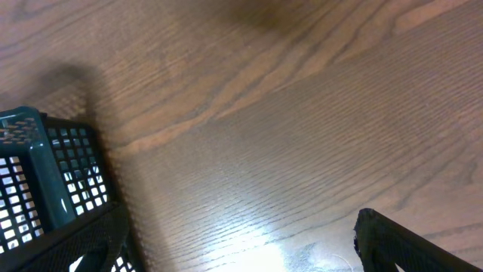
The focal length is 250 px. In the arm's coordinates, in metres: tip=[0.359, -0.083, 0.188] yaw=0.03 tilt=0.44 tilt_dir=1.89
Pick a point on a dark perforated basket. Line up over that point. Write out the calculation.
Dark perforated basket: pixel (34, 207)
Going straight down, the gripper lands at: (262, 162)
Error right in the image ≈ -0.290 m
Error up in the image ≈ -0.060 m
Image right, in the arm's axes = (cos(yaw), sin(yaw)) = (cos(0.03), sin(0.03)) = (1.000, 0.030)
Image up, in the arm's axes = (-sin(yaw), cos(yaw)) = (-0.030, 1.000)
Move = error right · image right + error up · image up = -0.290 · (1.000, 0.030) + (-0.060) · (-0.030, 1.000) = (-0.288, -0.069) m
Target = tip + move = (0.359, -0.083) + (-0.288, -0.069) = (0.071, -0.152) m
Length of the move = √((-0.288)² + (-0.069)²) = 0.296 m
Lined up already (within 0.02 m)? 0.296 ≥ 0.02, so no
